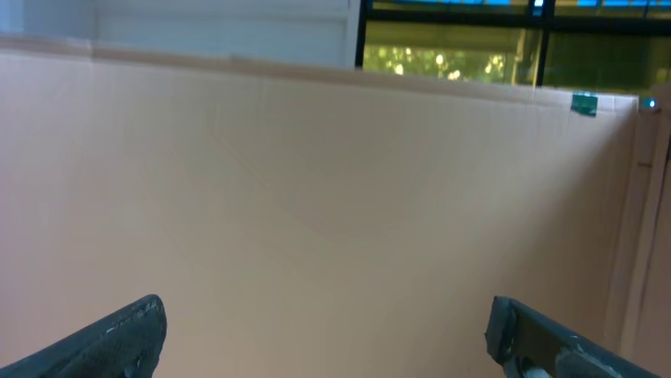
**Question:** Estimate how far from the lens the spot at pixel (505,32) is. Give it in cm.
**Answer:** Roughly 225.7 centimetres from the viewpoint.

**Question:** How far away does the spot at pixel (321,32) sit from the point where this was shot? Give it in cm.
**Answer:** 214.9 centimetres from the camera.

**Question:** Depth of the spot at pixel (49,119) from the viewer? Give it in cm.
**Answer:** Depth: 71.3 centimetres.

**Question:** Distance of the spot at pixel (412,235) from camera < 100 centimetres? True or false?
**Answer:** true

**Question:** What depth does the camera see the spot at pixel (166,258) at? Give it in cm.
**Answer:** I'd estimate 72.4 centimetres.

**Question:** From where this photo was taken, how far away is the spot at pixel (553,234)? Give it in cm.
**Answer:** Estimated at 66.3 centimetres.

